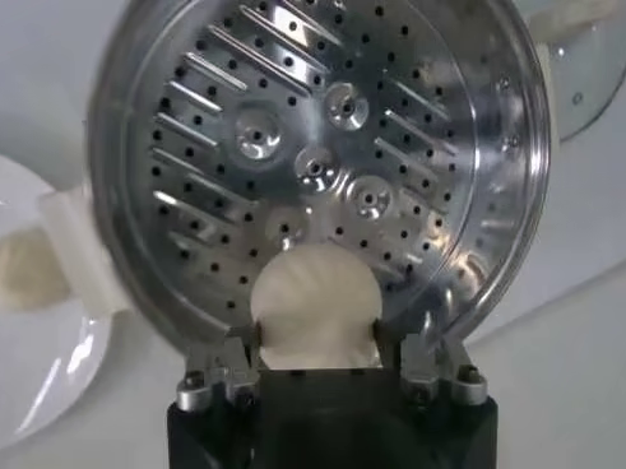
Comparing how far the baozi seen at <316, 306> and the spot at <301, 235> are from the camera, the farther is the spot at <301, 235>.
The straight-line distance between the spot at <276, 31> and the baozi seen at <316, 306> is 201 millimeters.
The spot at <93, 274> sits 255 millimeters from the camera.
